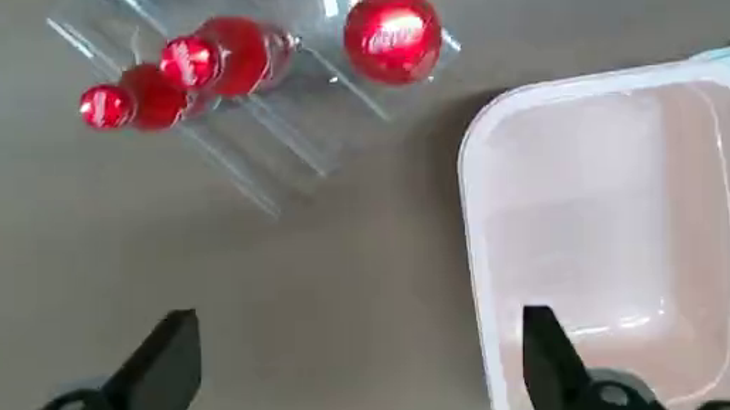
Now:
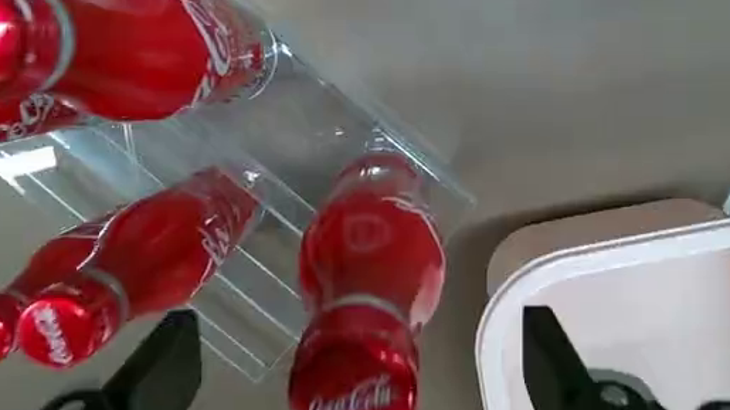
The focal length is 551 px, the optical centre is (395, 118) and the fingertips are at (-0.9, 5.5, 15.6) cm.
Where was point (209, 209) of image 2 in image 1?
[266, 34]
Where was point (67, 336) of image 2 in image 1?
[194, 66]
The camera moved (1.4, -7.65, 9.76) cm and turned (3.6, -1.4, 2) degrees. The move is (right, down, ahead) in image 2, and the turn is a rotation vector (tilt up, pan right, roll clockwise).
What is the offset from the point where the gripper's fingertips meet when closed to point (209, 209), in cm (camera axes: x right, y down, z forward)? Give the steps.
In image 1: (266, 34)
Lens distortion: small
Corrected for the turn = (266, 34) rotated by (-3.6, 1.4, -2) degrees = (279, 74)
Disparity in y = 74 - 209 = -135 px
Pixels from centre = 74 - 118 = -44 px
Depth = (focal length * move down - pixels from centre * move ahead) / disparity = (551 * (-7.65) - (-44) * 9.76) / (-135) = (-4215.15 - (-429.44)) / (-135) = -3785.71 / (-135) = 28.0 cm
Right of the camera = (x - centre x) * depth / focal length = (209 - 395) * 28.0 / 551 = -9.5 cm
Down from the camera = (y - centre y) * depth / focal length = (209 - 118) * 28.0 / 551 = 4.6 cm
Offset = (right, down, depth) - fingertips = (-9.5, 4.6, 28.0) - (-0.9, 5.5, 15.6) = (-8.6, -0.9, 12.4) cm
Between the fingers? no
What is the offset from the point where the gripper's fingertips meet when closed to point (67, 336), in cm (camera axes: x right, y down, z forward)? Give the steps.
In image 1: (194, 66)
Lens distortion: small
Corrected for the turn = (194, 66) rotated by (-3.6, 1.4, -2) degrees = (209, 108)
Disparity in y = 108 - 336 = -228 px
Pixels from centre = 108 - 118 = -10 px
Depth = (focal length * move down - pixels from centre * move ahead) / disparity = (551 * (-7.65) - (-10) * 9.76) / (-228) = (-4215.15 - (-97.6)) / (-228) = -4117.55 / (-228) = 18.1 cm
Right of the camera ~ -10.9 cm
Down from the camera ~ 7.3 cm
Offset = (right, down, depth) - fingertips = (-10.9, 7.3, 18.1) - (-0.9, 5.5, 15.6) = (-10.0, 1.8, 2.5) cm
Between the fingers? no
